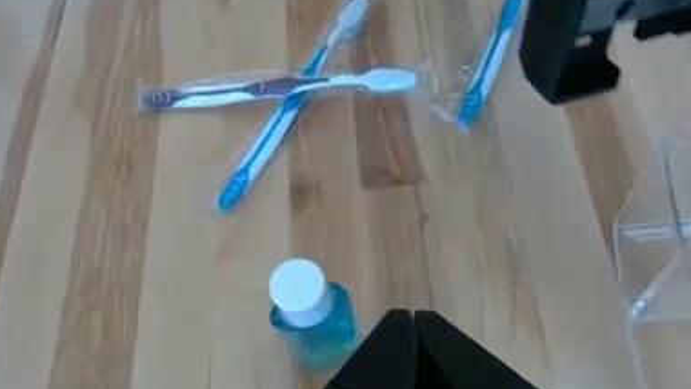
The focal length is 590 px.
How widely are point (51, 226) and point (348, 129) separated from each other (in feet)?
0.637

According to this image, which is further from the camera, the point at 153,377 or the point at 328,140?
the point at 328,140

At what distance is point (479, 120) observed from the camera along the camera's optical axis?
1.222 ft

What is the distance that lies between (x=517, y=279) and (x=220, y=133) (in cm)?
20.8

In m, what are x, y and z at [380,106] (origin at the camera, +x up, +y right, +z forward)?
(0.057, 0.023, 0.388)

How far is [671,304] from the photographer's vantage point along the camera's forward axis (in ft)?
0.974

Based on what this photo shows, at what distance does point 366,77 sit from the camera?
37.2 centimetres

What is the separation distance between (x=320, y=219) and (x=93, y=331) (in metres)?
0.142

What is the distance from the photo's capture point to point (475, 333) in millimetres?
301

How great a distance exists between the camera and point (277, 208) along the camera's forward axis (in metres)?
0.355

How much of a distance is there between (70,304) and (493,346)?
238mm

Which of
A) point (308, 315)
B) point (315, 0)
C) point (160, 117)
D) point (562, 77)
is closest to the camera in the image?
point (562, 77)

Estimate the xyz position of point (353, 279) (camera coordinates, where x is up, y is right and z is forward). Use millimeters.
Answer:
(-47, 5, 325)

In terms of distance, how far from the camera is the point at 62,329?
0.328 metres

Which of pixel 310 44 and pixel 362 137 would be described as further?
pixel 310 44

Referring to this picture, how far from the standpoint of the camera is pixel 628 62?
38.3 cm

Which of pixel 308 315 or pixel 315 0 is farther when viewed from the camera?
pixel 315 0

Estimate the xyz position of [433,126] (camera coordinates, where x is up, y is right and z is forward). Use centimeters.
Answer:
(4.3, 5.6, 37.5)

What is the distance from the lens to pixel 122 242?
13.95 inches

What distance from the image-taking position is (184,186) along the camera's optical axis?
0.371 m

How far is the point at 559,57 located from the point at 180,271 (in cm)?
24.8

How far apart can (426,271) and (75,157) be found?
24.3 cm

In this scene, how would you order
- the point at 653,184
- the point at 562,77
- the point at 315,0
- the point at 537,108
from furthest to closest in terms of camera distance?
the point at 315,0, the point at 537,108, the point at 653,184, the point at 562,77
